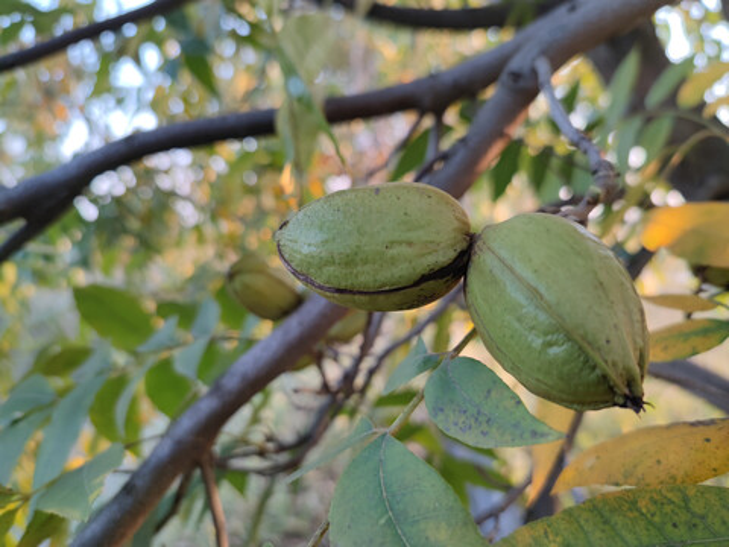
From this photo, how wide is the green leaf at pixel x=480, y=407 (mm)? Around 16 mm, I'd say.
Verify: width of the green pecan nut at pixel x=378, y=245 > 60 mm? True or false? False
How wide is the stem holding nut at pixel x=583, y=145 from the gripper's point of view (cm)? That'd be about 0.4 cm.
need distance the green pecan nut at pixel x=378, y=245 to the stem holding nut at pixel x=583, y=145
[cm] roughly 6.7 cm
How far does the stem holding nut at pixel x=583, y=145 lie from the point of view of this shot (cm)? It's about 24.6 cm away.
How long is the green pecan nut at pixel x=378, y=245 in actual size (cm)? I'd say 4.5 cm.
